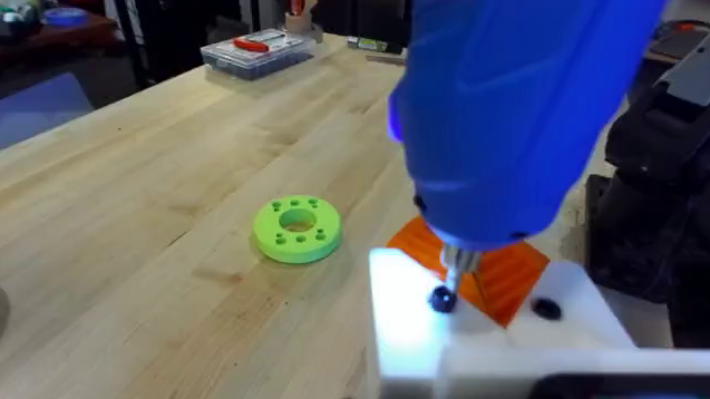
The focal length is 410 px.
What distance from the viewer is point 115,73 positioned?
2951 mm

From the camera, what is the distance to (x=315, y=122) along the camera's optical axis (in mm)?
638

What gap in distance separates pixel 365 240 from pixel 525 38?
0.366m

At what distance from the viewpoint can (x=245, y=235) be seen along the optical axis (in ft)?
1.383

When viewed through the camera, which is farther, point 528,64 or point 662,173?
point 662,173

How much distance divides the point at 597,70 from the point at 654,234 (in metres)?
0.412

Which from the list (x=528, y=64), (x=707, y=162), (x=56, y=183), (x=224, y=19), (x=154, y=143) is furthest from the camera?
(x=224, y=19)

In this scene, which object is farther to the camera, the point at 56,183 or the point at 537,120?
the point at 56,183

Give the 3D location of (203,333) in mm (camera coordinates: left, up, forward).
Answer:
(123, -109, 327)

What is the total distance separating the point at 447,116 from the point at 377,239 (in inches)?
13.92

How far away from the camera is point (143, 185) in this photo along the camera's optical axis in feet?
1.585

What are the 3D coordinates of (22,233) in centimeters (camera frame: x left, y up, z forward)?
(33.6, -3.4, 40.7)

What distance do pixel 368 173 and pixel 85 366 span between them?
355 mm

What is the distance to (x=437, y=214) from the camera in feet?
0.320

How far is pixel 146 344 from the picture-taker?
1.036 ft

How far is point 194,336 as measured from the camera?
1.065 feet

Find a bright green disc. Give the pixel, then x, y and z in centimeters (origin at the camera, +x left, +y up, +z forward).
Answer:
(295, 229), at (6.3, -3.1, 43.0)

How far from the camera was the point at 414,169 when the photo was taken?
0.097 metres
